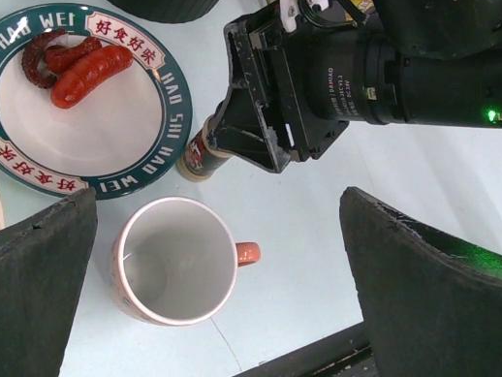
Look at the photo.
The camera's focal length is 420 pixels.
Q1. In the camera image, which side of the green-rimmed plate at column 106, row 144 is the hand on: right or left?
A1. Right

Q2. Pretend the robot grabs the green-rimmed plate at column 106, row 144 and brings it to the small bottle. Does the gripper carry it left or right in the frame?
A2. Right

